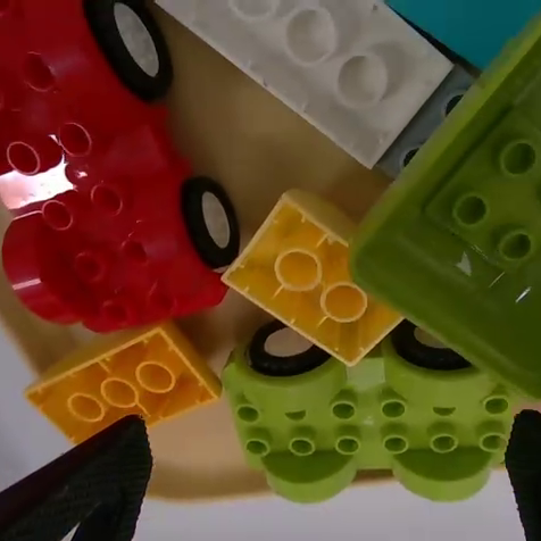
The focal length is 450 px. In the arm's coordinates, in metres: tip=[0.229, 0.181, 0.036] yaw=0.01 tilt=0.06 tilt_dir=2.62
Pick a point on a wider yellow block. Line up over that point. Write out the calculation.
Wider yellow block: pixel (128, 384)
Where the gripper would land: (336, 341)
Gap right in the image ≈ -0.069 m
Gap up in the image ≈ -0.022 m
Image right, in the arm's axes = (cos(yaw), sin(yaw)) = (cos(0.01), sin(0.01)) = (1.000, 0.010)
Image up, in the arm's axes = (-sin(yaw), cos(yaw)) = (-0.010, 1.000)
Move = gap right * image right + gap up * image up = -0.069 * (1.000, 0.010) + (-0.022) * (-0.010, 1.000) = (-0.069, -0.023) m
Target = tip + move = (0.229, 0.181) + (-0.069, -0.023) = (0.160, 0.158) m
Distance to move = sqrt((-0.069)^2 + (-0.023)^2) = 0.073 m
Lined up already (within 0.02 m)? 0.073 >= 0.02, so no
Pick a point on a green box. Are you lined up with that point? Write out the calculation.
Green box: pixel (500, 284)
Where the gripper would land: (336, 341)
Gap right in the image ≈ 0.040 m
Gap up in the image ≈ 0.024 m
Image right, in the arm's axes = (cos(yaw), sin(yaw)) = (cos(0.01), sin(0.01)) = (1.000, 0.010)
Image up, in the arm's axes = (-sin(yaw), cos(yaw)) = (-0.010, 1.000)
Move = gap right * image right + gap up * image up = 0.040 * (1.000, 0.010) + 0.024 * (-0.010, 1.000) = (0.040, 0.024) m
Target = tip + move = (0.229, 0.181) + (0.040, 0.024) = (0.269, 0.205) m
Distance to move = sqrt(0.040^2 + 0.024^2) = 0.047 m
Lined up (within 0.02 m)? 0.047 >= 0.02, so no
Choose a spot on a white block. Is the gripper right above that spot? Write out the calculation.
White block: pixel (308, 57)
Where the gripper would land: (336, 341)
Gap right in the image ≈ -0.007 m
Gap up in the image ≈ 0.075 m
Image right, in the arm's axes = (cos(yaw), sin(yaw)) = (cos(0.01), sin(0.01)) = (1.000, 0.010)
Image up, in the arm's axes = (-sin(yaw), cos(yaw)) = (-0.010, 1.000)
Move = gap right * image right + gap up * image up = -0.007 * (1.000, 0.010) + 0.075 * (-0.010, 1.000) = (-0.008, 0.075) m
Target = tip + move = (0.229, 0.181) + (-0.008, 0.075) = (0.221, 0.256) m
Distance to move = sqrt((-0.008)^2 + 0.075^2) = 0.075 m
Lined up (within 0.02 m)? 0.075 >= 0.02, so no
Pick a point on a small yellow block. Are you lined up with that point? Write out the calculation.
Small yellow block: pixel (298, 273)
Where the gripper would land: (336, 341)
Gap right in the image ≈ -0.011 m
Gap up in the image ≈ 0.020 m
Image right, in the arm's axes = (cos(yaw), sin(yaw)) = (cos(0.01), sin(0.01)) = (1.000, 0.010)
Image up, in the arm's axes = (-sin(yaw), cos(yaw)) = (-0.010, 1.000)
Move = gap right * image right + gap up * image up = -0.011 * (1.000, 0.010) + 0.020 * (-0.010, 1.000) = (-0.011, 0.020) m
Target = tip + move = (0.229, 0.181) + (-0.011, 0.020) = (0.218, 0.201) m
Distance to move = sqrt((-0.011)^2 + 0.020^2) = 0.023 m
Lined up (within 0.02 m)? 0.023 >= 0.02, so no
